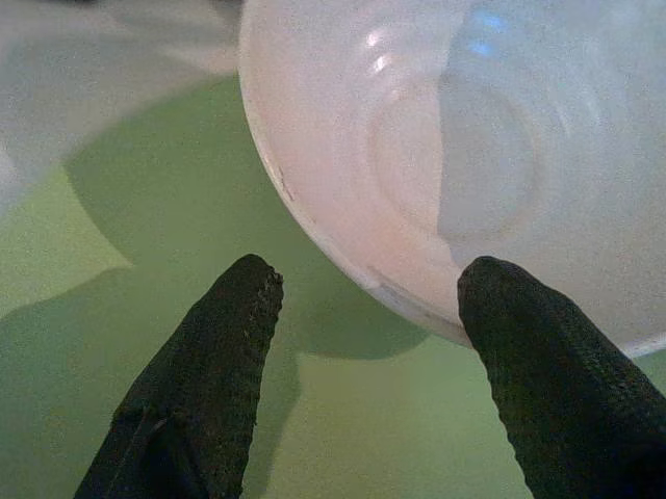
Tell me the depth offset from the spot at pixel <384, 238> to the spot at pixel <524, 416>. -58 millimeters
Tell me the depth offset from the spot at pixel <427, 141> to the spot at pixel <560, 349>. -79 millimeters
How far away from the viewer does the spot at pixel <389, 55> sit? 150 millimeters
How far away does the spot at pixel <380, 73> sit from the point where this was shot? 149 millimeters
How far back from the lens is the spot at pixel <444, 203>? 147 millimeters
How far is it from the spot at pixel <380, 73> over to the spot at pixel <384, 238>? 62 millimeters
